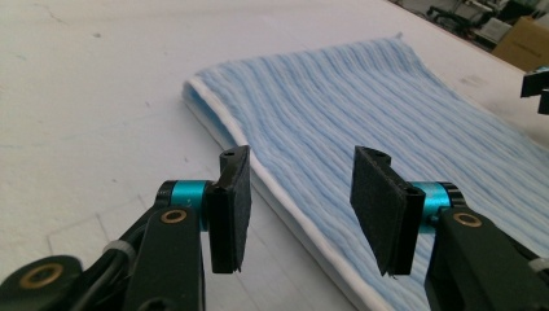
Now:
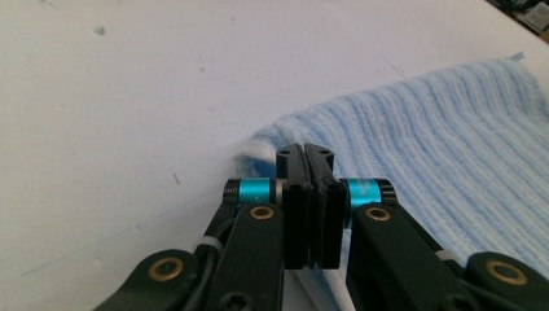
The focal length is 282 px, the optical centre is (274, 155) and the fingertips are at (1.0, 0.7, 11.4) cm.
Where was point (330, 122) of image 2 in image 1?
[247, 71]
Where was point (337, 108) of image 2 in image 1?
[252, 62]
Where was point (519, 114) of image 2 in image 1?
[401, 71]
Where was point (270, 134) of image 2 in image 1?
[205, 76]
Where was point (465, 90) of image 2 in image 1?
[354, 55]
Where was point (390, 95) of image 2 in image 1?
[291, 55]
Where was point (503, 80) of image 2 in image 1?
[385, 50]
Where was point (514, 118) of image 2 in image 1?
[397, 74]
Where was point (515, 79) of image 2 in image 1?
[395, 48]
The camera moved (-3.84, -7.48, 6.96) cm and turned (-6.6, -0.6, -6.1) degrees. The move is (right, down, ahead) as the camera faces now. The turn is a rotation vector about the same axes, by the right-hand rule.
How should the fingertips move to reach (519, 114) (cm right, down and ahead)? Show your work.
Same point in image 1: (401, 71)
Lens distortion: small
Corrected for the turn = (401, 71) rotated by (6.6, 0.6, 6.1) degrees = (420, 49)
Parallax in x = 420 - 519 = -99 px
Pixels from centre = 420 - 274 = 146 px
Depth = (focal length · move right - pixels from centre · move ahead) / parallax = (282 · (-3.84) - 146 · 6.96) / (-99) = (-1082.88 - 1016.16) / (-99) = -2099.04 / (-99) = 21.2 cm
Right of the camera ≈ 18.6 cm
Down from the camera ≈ -3.1 cm
From the fingertips = (right, down, depth) - fingertips = (18.6, -3.1, 21.2) - (1.0, 0.7, 11.4) = (17.6, -3.8, 9.8) cm
Would the fingertips close on that exact spot? no
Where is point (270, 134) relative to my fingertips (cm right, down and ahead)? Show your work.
Same point in image 1: (205, 76)
Lens distortion: small
Corrected for the turn = (205, 76) rotated by (6.6, 0.6, 6.1) degrees = (216, 33)
Parallax in y = 33 - 134 = -101 px
Pixels from centre = 33 - 155 = -122 px
Depth = (focal length · move down - pixels from centre · move ahead) / parallax = (282 · (-7.48) - (-122) · 6.96) / (-101) = (-2109.36 - (-849.12)) / (-101) = -1260.24 / (-101) = 12.5 cm
Right of the camera = (x - centre x) · depth / focal length = (270 - 274) · 12.5 / 282 = -0.2 cm
Down from the camera = (y - centre y) · depth / focal length = (134 - 155) · 12.5 / 282 = -0.9 cm
From the fingertips = (right, down, depth) - fingertips = (-0.2, -0.9, 12.5) - (1.0, 0.7, 11.4) = (-1.2, -1.6, 1.1) cm
Would the fingertips close on that exact spot? no
